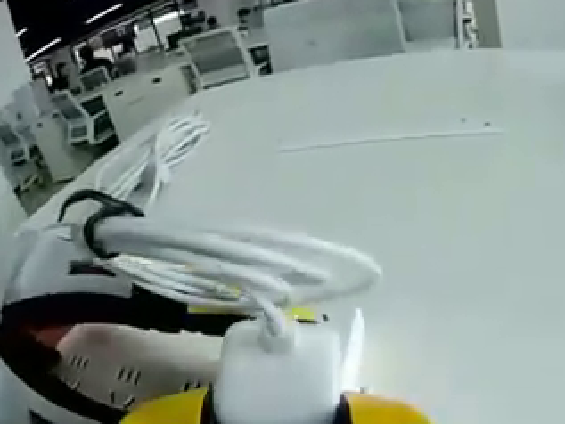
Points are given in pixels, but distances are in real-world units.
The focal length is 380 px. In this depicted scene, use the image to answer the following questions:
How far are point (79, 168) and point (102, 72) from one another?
1.258m

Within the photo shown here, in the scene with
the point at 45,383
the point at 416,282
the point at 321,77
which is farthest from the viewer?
the point at 321,77

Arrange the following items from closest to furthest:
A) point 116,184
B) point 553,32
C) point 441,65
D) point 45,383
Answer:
point 45,383, point 116,184, point 441,65, point 553,32

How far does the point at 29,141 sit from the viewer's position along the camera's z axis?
3.452 meters

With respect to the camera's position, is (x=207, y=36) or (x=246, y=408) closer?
(x=246, y=408)

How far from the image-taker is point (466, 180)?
30.9 centimetres

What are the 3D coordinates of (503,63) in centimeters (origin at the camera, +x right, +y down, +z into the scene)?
(46.4, -32.0, 65.3)

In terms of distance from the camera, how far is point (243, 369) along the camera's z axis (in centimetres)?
9.9

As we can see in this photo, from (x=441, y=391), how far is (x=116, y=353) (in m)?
0.180

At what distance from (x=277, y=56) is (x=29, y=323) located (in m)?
1.239

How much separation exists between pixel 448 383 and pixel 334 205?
0.641ft

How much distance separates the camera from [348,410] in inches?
3.60

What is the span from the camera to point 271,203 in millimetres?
360

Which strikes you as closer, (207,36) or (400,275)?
(400,275)

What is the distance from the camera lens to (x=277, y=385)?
9.7 cm

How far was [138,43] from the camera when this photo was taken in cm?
488.0

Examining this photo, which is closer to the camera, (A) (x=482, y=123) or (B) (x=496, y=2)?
(A) (x=482, y=123)

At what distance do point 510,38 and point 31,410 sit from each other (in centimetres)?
272.0

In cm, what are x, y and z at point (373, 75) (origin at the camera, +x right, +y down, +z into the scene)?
(18.7, -28.2, 72.7)

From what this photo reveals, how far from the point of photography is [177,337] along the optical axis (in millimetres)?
201

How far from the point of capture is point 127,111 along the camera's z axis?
2.801 m

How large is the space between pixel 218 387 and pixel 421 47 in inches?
88.02

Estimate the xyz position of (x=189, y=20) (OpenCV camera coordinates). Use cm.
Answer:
(-131.3, -278.3, 483.2)
